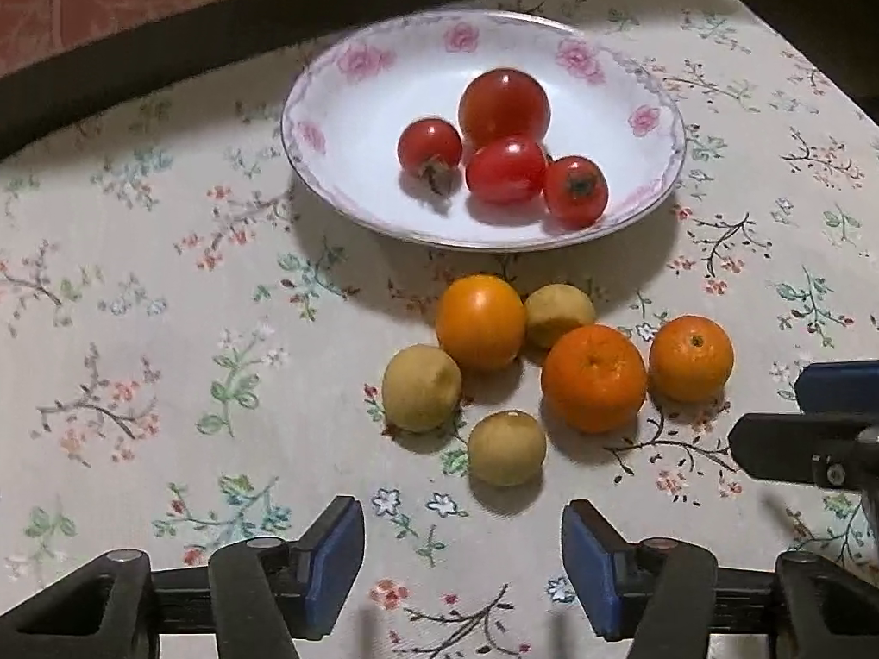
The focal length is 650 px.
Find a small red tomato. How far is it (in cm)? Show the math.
Location: (576, 188)
Endpoints: (544, 196), (607, 187)
Size in the image = sqrt((607 - 544)^2 + (196 - 187)^2) = 64 px
Physical size: about 2.6 cm
Distance = focal length * physical size / size in the image = 650 * 2.6 / 64 = 26.4 cm
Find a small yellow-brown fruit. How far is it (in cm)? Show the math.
Location: (423, 383)
Endpoints: (414, 432), (428, 345)
Size in the image = sqrt((428 - 414)^2 + (432 - 345)^2) = 88 px
Physical size: about 2.9 cm
Distance = focal length * physical size / size in the image = 650 * 2.9 / 88 = 21.4 cm
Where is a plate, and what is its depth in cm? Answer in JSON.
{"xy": [398, 72], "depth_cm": 31.8}
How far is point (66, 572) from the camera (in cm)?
18.3
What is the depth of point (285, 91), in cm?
33.0
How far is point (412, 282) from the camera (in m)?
0.260
